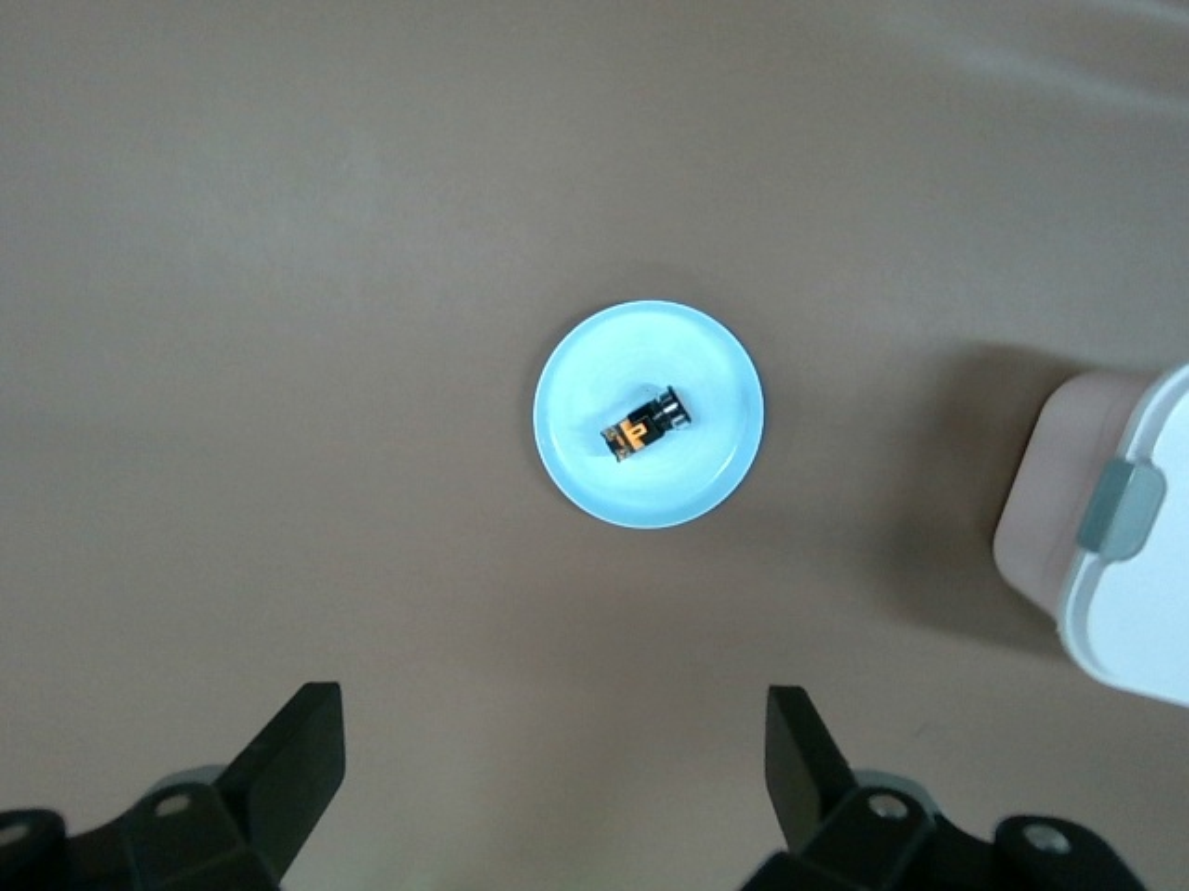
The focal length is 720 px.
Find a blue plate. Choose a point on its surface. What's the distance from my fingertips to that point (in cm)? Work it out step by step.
Where the fingertips would meet: pixel (555, 725), depth ≈ 16.4 cm
Blue plate: pixel (634, 351), depth ≈ 58.4 cm
Forward = object depth − fingertip depth = 58.4 − 16.4 = 42.0 cm
Right of the fingertips ≈ 3.8 cm
Down from the fingertips ≈ -14.5 cm
Total distance = √(forward² + right² + down²) = √(42.0² + 3.8² + (-14.5)²) = 44.6 cm
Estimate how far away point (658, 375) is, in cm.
58.9
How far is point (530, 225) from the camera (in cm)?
56.9
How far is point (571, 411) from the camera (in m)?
0.592
